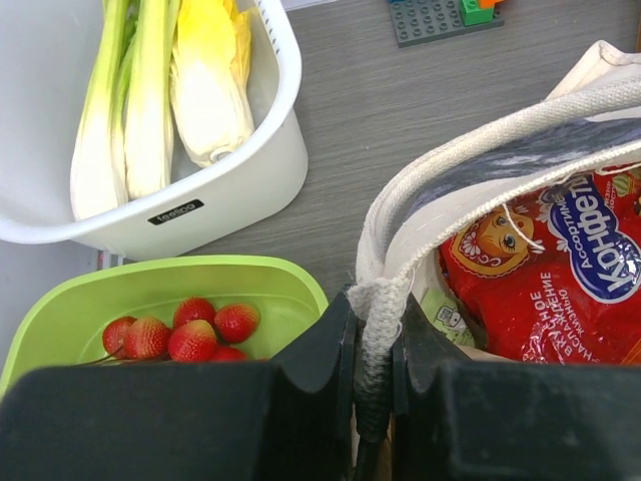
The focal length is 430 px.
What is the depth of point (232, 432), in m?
0.031
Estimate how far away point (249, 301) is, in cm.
39.7
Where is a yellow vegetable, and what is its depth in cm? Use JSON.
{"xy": [210, 62], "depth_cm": 44.5}
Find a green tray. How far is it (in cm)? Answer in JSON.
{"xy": [137, 290], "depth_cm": 39.4}
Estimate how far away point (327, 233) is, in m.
0.448
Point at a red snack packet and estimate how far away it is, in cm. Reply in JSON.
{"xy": [629, 295], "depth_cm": 31.3}
